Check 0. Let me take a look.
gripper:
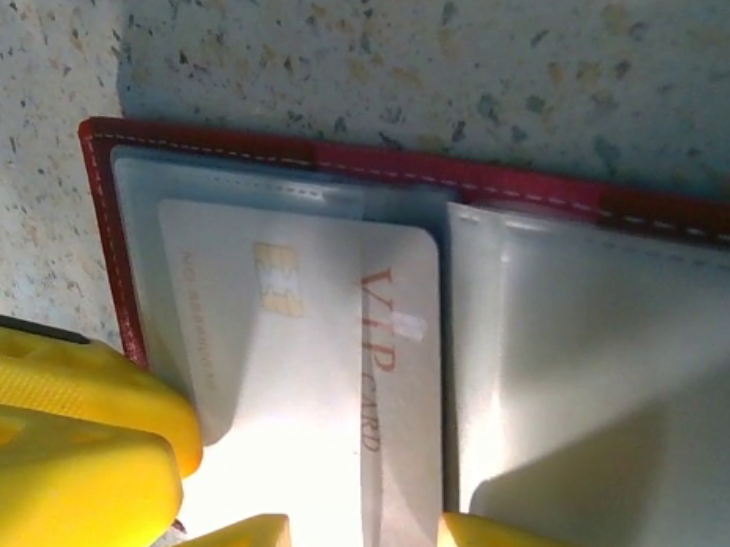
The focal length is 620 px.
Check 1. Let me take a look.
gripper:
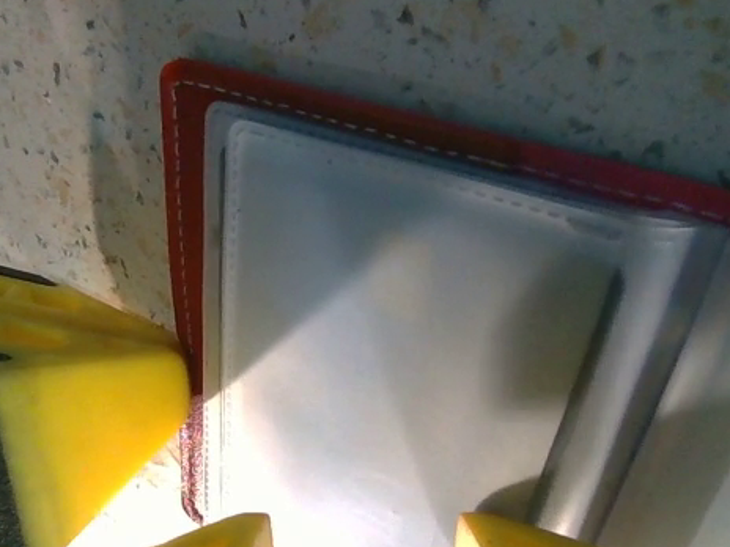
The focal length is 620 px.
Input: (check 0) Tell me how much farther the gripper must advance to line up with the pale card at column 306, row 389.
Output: Around 2.0 centimeters forward.
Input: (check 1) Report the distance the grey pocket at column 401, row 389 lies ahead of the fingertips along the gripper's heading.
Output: Approximately 1.0 centimeters.
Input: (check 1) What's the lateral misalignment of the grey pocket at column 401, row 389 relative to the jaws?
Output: Just about 0.6 centimeters to the right.
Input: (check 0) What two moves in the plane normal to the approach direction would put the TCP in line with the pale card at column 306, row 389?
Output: Translate 1.0 centimeters to the left and 1.5 centimeters up.
